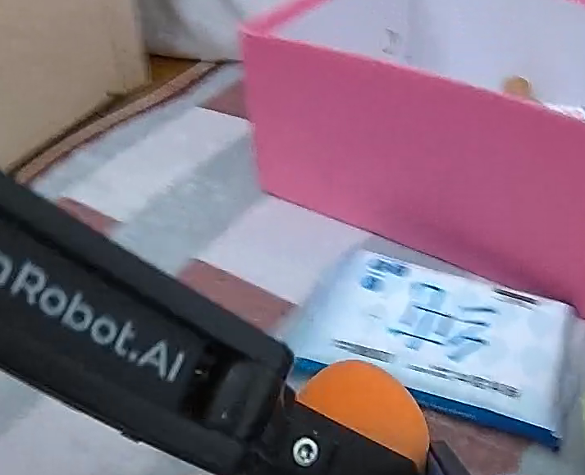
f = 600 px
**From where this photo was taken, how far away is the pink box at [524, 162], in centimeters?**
It's roughly 25.3 centimeters from the lens.

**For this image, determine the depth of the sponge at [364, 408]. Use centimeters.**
11.9 centimeters or so.

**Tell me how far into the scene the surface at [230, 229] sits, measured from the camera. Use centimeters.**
Roughly 35.0 centimeters from the viewpoint.

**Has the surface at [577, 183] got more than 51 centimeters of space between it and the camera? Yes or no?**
No

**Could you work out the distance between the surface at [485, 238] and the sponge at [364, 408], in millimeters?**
The distance is about 194 millimeters.

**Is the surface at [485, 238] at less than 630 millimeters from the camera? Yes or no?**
Yes

